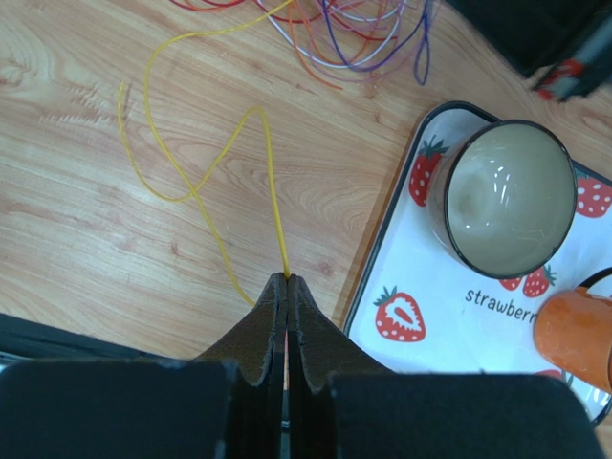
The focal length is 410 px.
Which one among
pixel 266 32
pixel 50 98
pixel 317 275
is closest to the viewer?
pixel 50 98

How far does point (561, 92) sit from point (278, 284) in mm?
155

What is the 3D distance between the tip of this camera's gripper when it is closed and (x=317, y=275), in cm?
22.3

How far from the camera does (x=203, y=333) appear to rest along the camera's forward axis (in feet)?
1.134

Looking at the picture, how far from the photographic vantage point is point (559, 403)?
0.032 m

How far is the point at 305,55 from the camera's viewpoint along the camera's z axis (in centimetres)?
34.3

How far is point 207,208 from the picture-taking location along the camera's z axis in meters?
0.335

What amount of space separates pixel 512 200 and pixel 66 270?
1.262ft

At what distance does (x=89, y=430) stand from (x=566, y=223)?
1.336 ft

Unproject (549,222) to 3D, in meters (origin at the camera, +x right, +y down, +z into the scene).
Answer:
(0.212, -0.006, 0.366)

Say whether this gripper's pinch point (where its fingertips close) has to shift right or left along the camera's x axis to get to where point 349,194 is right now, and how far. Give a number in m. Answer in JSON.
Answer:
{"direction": "right", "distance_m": 0.045}

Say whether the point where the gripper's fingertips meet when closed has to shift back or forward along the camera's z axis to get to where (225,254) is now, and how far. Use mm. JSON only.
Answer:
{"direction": "forward", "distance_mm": 194}

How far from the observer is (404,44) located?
0.369m

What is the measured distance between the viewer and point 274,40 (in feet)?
1.098

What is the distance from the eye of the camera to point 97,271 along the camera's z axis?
1.033 ft

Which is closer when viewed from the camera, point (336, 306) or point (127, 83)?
point (127, 83)

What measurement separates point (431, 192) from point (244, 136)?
0.534 feet

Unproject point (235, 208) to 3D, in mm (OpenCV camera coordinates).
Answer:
(-59, -17, 341)

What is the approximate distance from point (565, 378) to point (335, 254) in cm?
31.6

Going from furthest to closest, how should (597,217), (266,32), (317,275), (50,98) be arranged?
(597,217)
(317,275)
(266,32)
(50,98)

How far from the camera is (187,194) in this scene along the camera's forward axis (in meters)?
0.329

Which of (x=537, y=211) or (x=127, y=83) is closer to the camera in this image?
(x=127, y=83)

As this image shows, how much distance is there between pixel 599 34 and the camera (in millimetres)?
170

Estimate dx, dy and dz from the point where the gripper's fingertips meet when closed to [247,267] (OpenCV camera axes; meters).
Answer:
(-0.044, 0.012, 0.201)

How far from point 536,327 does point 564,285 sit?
0.184 feet

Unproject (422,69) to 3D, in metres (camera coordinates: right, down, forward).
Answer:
(0.104, -0.145, 0.377)

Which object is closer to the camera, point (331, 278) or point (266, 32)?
point (266, 32)
